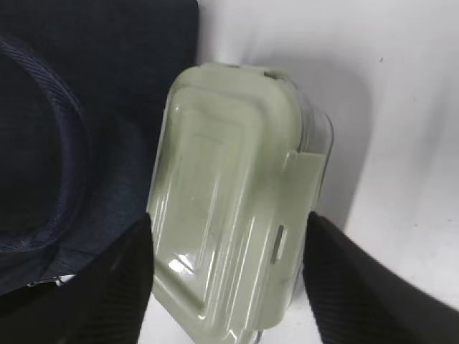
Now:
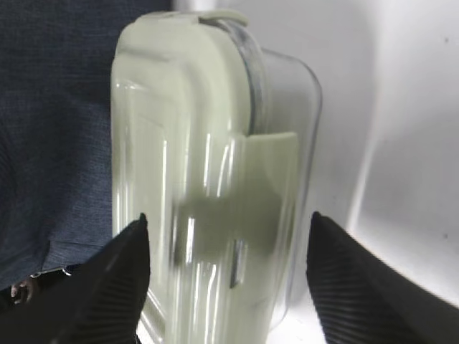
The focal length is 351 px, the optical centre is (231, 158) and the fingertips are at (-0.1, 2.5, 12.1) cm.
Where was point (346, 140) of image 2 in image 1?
[347, 165]
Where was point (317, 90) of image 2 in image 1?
[331, 130]
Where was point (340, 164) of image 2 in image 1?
[340, 182]
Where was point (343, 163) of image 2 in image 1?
[342, 182]
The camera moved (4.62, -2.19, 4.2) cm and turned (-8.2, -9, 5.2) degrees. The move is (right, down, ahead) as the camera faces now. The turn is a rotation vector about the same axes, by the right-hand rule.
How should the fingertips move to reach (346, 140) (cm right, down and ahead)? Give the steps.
Match in image 1: (347, 165)
Lens distortion: small
Without the rotation = (347, 165) rotated by (8.2, 9, -5.2) degrees = (411, 99)
Shift in x = 411 - 346 = 65 px
Pixels from centre = 411 - 231 = 180 px
Depth = (focal length * move right - pixels from centre * move ahead) / shift = (351 * 4.62 - 180 * 4.2) / 65 = (1621.62 - 756) / 65 = 865.62 / 65 = 13.3 cm
Right of the camera = (x - centre x) * depth / focal length = (346 - 231) * 13.3 / 351 = 4.4 cm
Down from the camera = (y - centre y) * depth / focal length = (140 - 158) * 13.3 / 351 = -0.7 cm
From the fingertips = (right, down, depth) - fingertips = (4.4, -0.7, 13.3) - (-0.1, 2.5, 12.1) = (4.5, -3.2, 1.2) cm
Between the fingers? no
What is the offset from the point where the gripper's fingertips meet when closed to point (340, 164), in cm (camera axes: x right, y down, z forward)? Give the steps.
Match in image 1: (340, 182)
Lens distortion: small
Without the rotation = (340, 182) rotated by (8.2, 9, -5.2) degrees = (404, 118)
Shift in x = 404 - 340 = 64 px
Pixels from centre = 404 - 231 = 173 px
Depth = (focal length * move right - pixels from centre * move ahead) / shift = (351 * 4.62 - 173 * 4.2) / 64 = (1621.62 - 726.6) / 64 = 895.02 / 64 = 14.0 cm
Right of the camera = (x - centre x) * depth / focal length = (340 - 231) * 14.0 / 351 = 4.3 cm
Down from the camera = (y - centre y) * depth / focal length = (164 - 158) * 14.0 / 351 = 0.2 cm
From the fingertips = (right, down, depth) - fingertips = (4.3, 0.2, 14.0) - (-0.1, 2.5, 12.1) = (4.4, -2.3, 1.9) cm
Between the fingers? no
